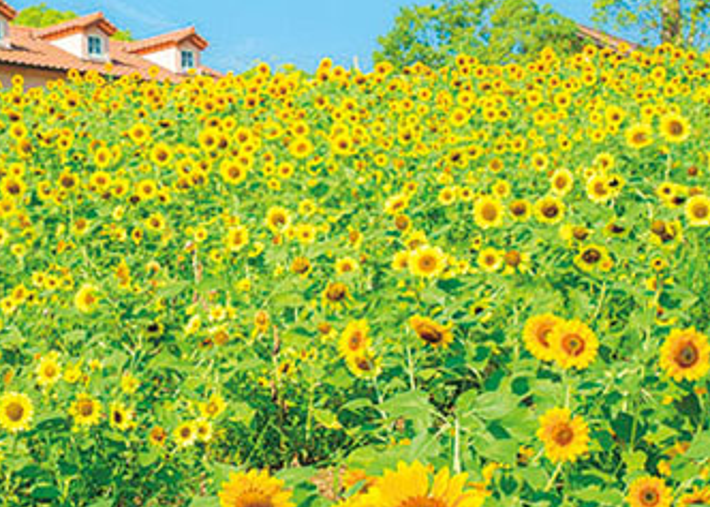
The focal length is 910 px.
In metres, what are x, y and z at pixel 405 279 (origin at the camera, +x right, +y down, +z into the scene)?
(0.19, 0.10, 3.59)

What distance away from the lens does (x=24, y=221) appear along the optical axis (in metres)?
4.56

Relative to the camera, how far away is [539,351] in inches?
100.0

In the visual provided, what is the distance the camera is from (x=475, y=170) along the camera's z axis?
19.4ft

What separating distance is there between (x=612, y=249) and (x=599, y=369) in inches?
36.9

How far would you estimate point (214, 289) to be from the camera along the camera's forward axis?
393cm

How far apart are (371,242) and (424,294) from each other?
1.12 metres

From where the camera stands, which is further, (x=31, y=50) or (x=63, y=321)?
(x=31, y=50)

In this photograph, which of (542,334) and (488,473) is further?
(542,334)

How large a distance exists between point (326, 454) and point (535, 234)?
3.87ft

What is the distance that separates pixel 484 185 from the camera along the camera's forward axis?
200 inches

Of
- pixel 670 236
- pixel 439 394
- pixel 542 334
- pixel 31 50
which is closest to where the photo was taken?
pixel 542 334

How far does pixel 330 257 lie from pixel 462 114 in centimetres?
327

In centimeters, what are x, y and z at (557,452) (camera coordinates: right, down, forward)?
(48, 48, 226)

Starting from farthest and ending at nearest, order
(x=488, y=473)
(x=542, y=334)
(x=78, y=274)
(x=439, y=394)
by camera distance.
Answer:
(x=78, y=274)
(x=439, y=394)
(x=542, y=334)
(x=488, y=473)

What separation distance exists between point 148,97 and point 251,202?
3.90 m

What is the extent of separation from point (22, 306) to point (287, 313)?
113cm

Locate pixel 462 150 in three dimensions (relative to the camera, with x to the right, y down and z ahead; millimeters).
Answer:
(683, -661, 5921)

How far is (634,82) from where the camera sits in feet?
28.7

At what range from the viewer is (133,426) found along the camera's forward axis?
2922 mm

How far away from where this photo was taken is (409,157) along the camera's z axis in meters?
6.08

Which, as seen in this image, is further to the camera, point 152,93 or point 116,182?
point 152,93

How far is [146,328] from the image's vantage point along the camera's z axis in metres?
3.58
